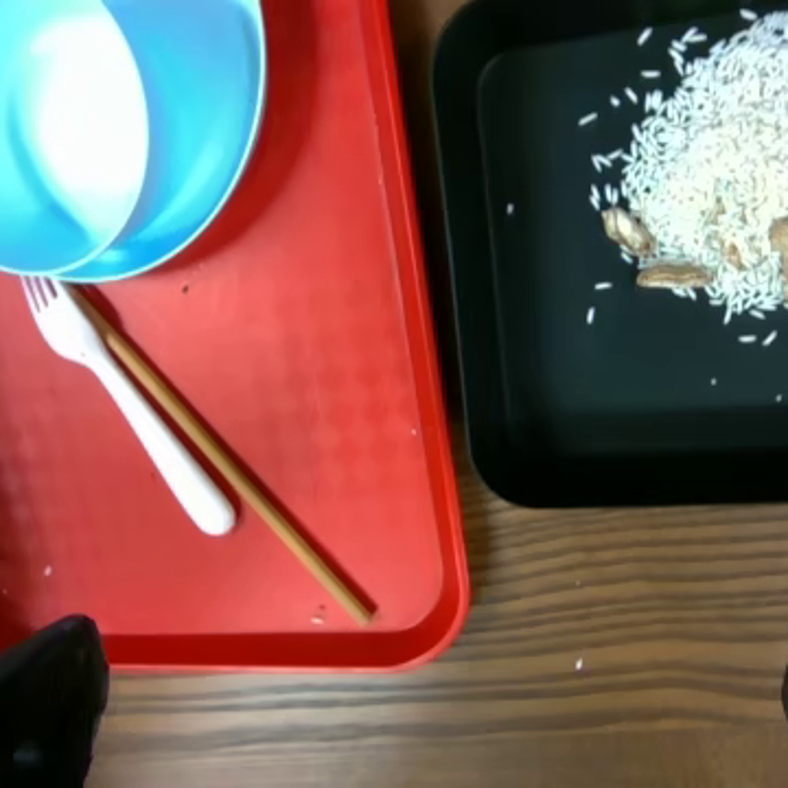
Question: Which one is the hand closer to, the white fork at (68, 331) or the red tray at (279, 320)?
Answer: Measured against the white fork at (68, 331) and the red tray at (279, 320), the gripper tips sit closer to the red tray.

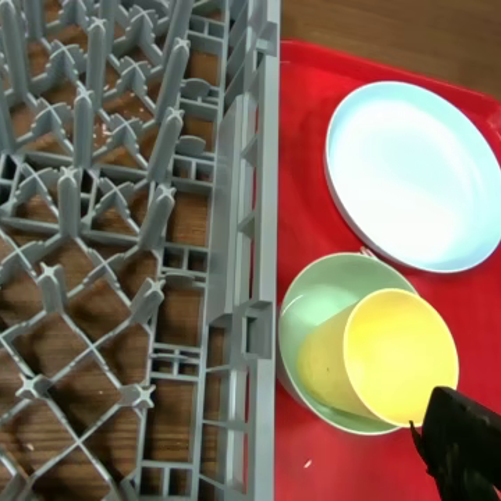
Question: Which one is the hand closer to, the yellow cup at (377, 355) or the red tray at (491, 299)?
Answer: Measured against the yellow cup at (377, 355) and the red tray at (491, 299), the gripper tips sit closer to the yellow cup.

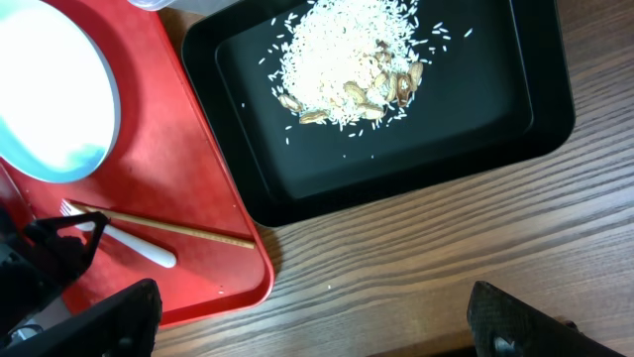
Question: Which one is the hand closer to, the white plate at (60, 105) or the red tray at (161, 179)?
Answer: Measured against the white plate at (60, 105) and the red tray at (161, 179), the gripper tips sit closer to the red tray.

